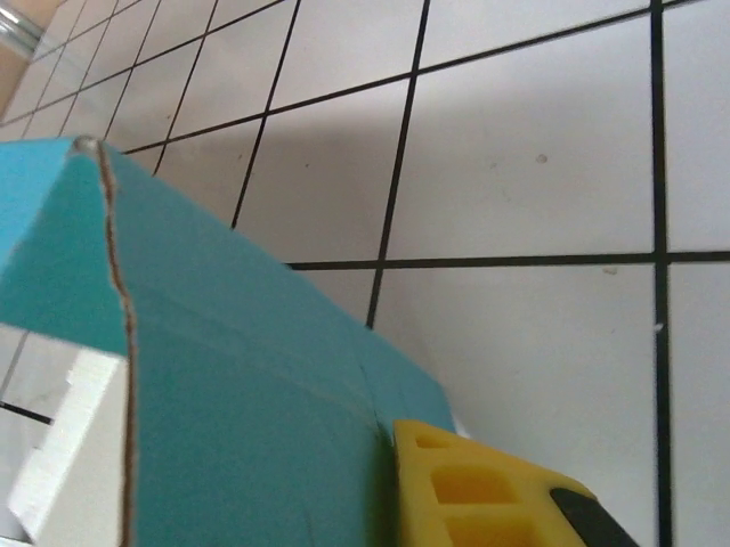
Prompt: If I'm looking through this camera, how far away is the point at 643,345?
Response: About 13.1 centimetres.

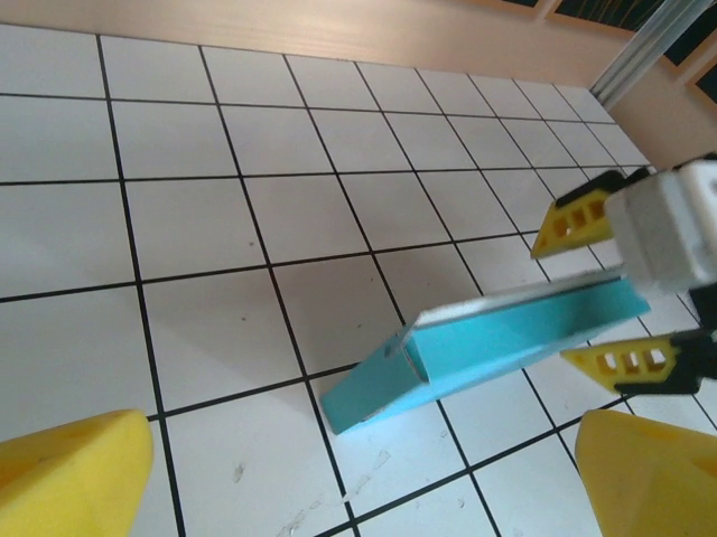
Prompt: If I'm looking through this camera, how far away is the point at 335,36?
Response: About 54.8 centimetres.

